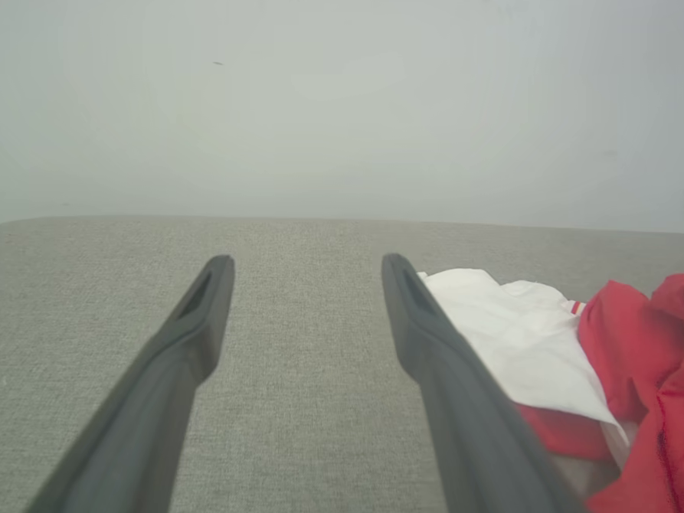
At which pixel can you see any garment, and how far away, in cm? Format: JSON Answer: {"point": [636, 374], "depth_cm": 21.6}
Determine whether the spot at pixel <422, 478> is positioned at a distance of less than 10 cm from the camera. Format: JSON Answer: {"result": false}
